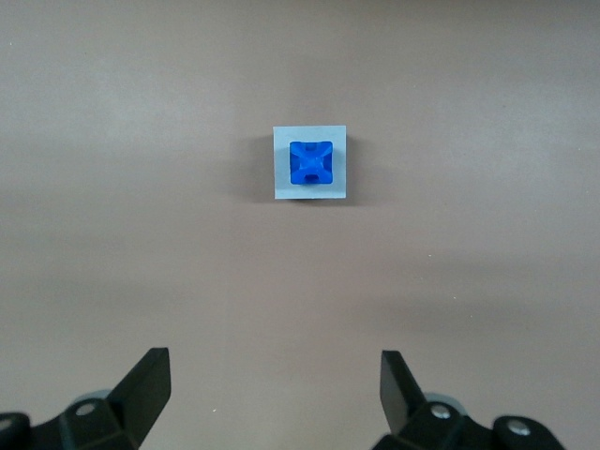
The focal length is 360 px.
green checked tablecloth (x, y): No green checked tablecloth visible
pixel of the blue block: <309, 162>
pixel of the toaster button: Not found
